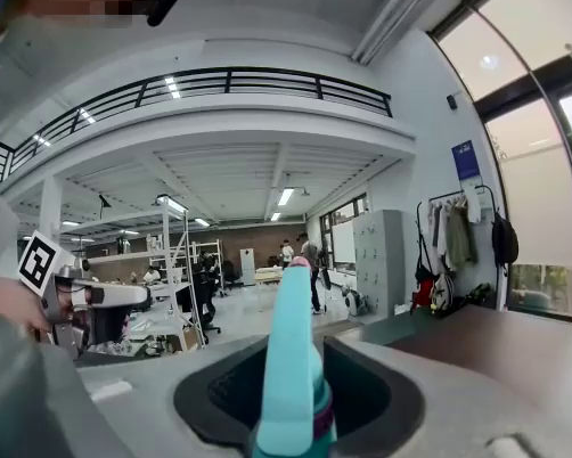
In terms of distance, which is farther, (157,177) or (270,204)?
(270,204)

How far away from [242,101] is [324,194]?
3.63 m

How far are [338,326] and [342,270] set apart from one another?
2.81 metres

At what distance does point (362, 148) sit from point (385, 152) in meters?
0.38

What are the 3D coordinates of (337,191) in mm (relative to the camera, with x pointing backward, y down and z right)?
(-4442, -997, 1349)

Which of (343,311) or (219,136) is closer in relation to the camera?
(219,136)

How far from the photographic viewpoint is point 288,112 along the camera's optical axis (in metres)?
1.82

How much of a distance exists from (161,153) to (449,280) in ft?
13.40

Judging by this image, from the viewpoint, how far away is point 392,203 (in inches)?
106.53

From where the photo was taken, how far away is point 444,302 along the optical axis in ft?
4.48

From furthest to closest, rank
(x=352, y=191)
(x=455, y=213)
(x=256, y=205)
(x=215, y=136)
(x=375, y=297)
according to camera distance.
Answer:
1. (x=256, y=205)
2. (x=352, y=191)
3. (x=375, y=297)
4. (x=215, y=136)
5. (x=455, y=213)

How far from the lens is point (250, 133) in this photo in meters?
1.78

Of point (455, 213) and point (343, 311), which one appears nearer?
point (455, 213)

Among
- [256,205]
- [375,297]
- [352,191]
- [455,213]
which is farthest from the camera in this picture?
[256,205]

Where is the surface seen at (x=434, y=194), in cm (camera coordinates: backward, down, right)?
(-186.4, -53.3, 197.3)

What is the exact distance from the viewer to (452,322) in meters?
0.34

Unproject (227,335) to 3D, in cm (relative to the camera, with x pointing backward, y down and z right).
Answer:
(-241.4, 167.2, -97.7)

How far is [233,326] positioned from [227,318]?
19.75 inches

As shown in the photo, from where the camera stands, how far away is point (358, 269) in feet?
10.14

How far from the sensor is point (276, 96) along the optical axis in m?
1.74

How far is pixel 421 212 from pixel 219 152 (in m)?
2.96

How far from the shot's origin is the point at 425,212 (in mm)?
1803

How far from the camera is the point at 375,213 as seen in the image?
2.59 meters
